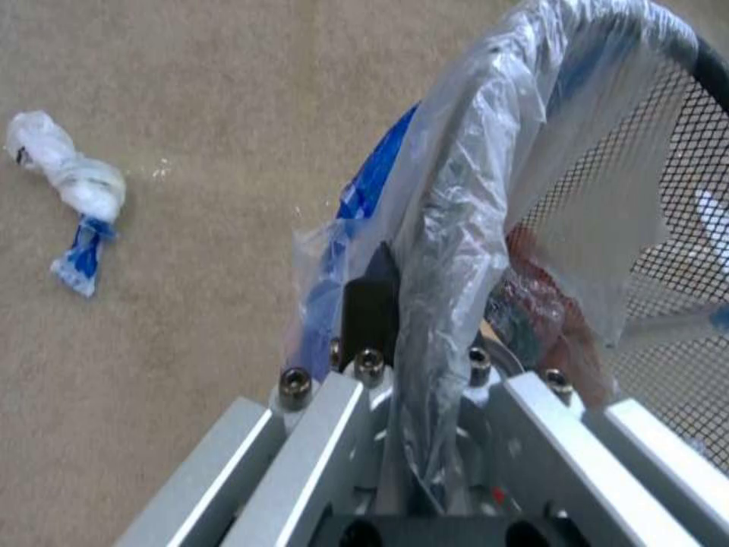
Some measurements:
Query: Give me the depth of the surface at (278, 188). I need it in cm. Leave out the unit.
Result: 59.2
Query: Give me the depth of the surface at (559, 179). I need it in cm. Leave out the unit.
Result: 17.0
Query: Give me the depth of the surface at (187, 105). I need it in cm. Leave out the unit.
Result: 59.4
Query: Give me the depth of the surface at (156, 362). I need it in cm. Leave out the unit.
Result: 44.6
Query: Give me the depth of the surface at (21, 86). I need it in cm. Leave out the unit.
Result: 51.9
Query: Give me the depth of the surface at (138, 460). I need it in cm. Leave out the unit.
Result: 40.5
Query: How far away from the viewer does the surface at (269, 382) sit (cm)? Leave out the unit.
Result: 48.0
Query: dist the surface at (559, 179) to the surface at (156, 362) (cm)? Leave out the unit.
Result: 45.3
